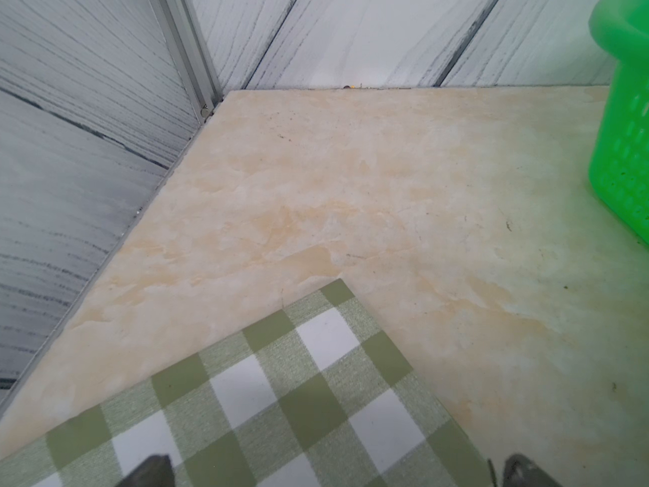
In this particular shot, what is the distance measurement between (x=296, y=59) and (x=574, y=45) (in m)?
0.259

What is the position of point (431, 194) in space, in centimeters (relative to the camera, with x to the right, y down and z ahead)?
(8.0, -3.3, 25.4)

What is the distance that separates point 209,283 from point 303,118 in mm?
198

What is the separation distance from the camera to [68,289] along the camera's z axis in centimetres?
27.8

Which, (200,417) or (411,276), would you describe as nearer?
(200,417)

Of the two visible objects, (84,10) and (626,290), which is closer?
(626,290)

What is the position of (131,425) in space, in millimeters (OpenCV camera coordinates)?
(-90, 80, 151)

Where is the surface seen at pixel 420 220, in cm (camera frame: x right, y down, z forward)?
(6.7, -1.3, 23.6)

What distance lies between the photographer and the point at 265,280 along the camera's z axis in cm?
21.4

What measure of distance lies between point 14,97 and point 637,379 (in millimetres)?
416

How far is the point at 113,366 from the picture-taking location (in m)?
0.183

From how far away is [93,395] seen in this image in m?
0.172

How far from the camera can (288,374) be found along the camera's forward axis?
16.1 cm

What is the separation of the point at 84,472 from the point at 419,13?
39.3 cm

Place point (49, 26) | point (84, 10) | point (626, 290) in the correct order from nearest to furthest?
point (626, 290), point (49, 26), point (84, 10)

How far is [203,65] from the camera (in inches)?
15.09

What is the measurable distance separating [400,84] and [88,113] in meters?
0.298

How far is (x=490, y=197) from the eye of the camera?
0.246 meters

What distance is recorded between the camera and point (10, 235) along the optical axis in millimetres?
242

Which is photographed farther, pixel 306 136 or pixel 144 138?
pixel 144 138

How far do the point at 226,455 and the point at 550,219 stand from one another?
234 millimetres

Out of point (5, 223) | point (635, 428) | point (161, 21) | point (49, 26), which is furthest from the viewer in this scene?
point (161, 21)

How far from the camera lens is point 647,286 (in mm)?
186
